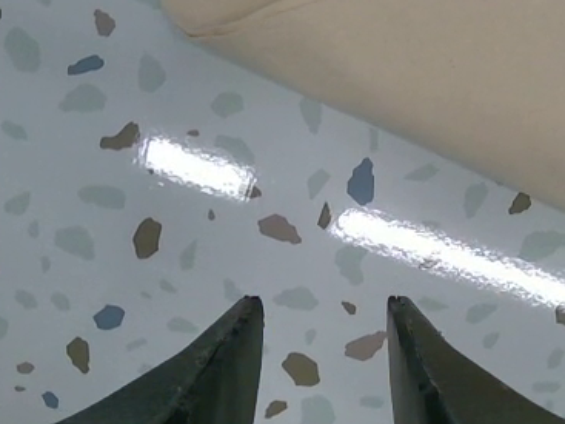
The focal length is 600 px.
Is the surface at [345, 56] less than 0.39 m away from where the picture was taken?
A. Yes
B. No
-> A
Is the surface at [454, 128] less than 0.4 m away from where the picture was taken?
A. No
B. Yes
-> B
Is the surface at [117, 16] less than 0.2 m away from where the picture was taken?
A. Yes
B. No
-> B
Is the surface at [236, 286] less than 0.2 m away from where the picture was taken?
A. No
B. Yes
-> A
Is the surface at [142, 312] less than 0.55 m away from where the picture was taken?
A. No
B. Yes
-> B
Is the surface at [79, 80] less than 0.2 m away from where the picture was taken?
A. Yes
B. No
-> B
